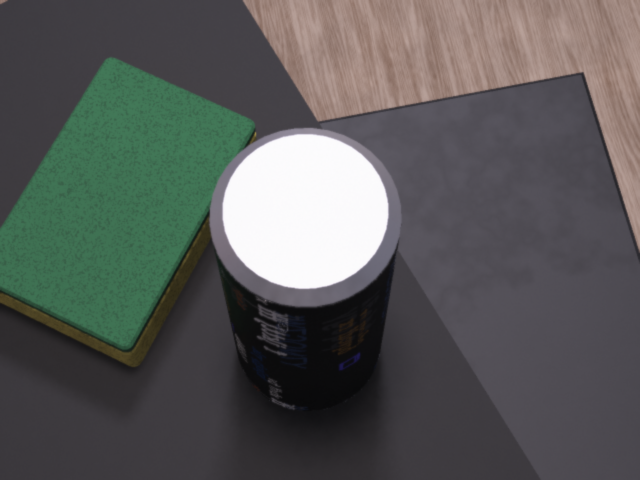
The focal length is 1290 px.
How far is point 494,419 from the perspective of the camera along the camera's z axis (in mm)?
469

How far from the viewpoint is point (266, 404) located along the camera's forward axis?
0.471 m

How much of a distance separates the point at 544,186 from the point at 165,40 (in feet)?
0.533

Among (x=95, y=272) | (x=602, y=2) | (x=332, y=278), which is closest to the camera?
(x=332, y=278)

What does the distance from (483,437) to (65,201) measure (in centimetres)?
17.4

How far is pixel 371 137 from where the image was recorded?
0.508m

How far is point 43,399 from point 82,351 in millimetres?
22

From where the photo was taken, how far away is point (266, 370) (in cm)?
42.6

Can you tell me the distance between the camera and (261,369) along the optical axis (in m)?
0.429

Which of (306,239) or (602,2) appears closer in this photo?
(306,239)

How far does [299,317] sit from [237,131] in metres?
0.140

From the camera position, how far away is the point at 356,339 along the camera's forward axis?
1.295 feet

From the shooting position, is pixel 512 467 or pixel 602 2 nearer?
pixel 512 467

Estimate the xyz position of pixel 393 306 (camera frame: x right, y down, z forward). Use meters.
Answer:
(0.027, 0.025, 0.484)

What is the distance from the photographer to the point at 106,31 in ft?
1.720

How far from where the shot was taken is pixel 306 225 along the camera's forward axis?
13.84 inches

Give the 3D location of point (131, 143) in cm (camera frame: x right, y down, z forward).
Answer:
(-7.0, -3.6, 47.8)

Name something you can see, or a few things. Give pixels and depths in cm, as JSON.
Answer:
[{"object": "can", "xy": [306, 263], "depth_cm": 34.8}]
